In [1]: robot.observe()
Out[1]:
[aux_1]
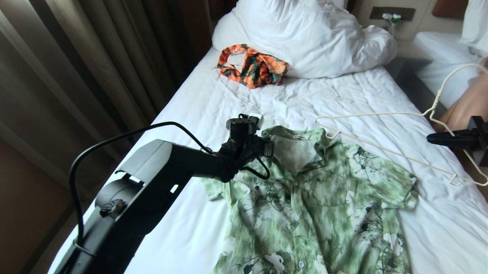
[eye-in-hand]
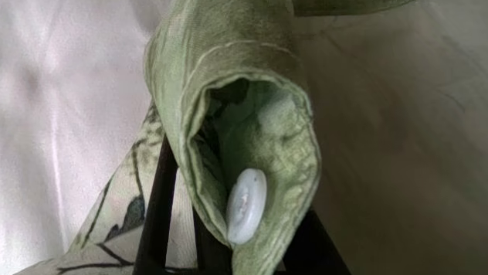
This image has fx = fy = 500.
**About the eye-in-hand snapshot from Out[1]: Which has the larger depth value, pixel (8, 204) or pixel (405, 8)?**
Pixel (405, 8)

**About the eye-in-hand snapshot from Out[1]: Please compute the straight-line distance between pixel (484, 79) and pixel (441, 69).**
17 mm

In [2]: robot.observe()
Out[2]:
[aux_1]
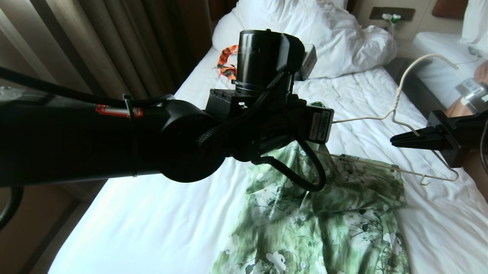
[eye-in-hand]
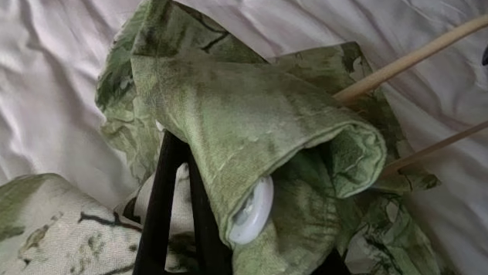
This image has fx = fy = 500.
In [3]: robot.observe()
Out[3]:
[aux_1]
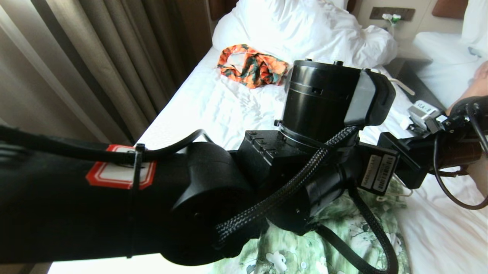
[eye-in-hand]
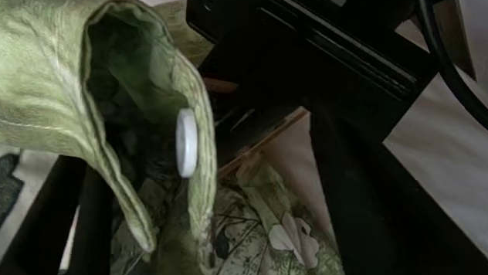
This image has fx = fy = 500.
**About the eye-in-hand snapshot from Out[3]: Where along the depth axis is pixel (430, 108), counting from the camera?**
543 mm

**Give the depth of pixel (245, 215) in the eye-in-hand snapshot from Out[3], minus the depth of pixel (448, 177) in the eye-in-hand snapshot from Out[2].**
-76 mm

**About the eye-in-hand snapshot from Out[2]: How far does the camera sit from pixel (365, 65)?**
499 mm

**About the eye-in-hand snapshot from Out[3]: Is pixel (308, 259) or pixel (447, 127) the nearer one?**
Pixel (308, 259)

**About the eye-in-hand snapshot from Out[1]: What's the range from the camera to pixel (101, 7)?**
173 mm

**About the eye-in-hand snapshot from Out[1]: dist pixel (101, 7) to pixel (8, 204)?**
77 mm

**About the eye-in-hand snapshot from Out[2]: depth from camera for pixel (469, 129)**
518 mm

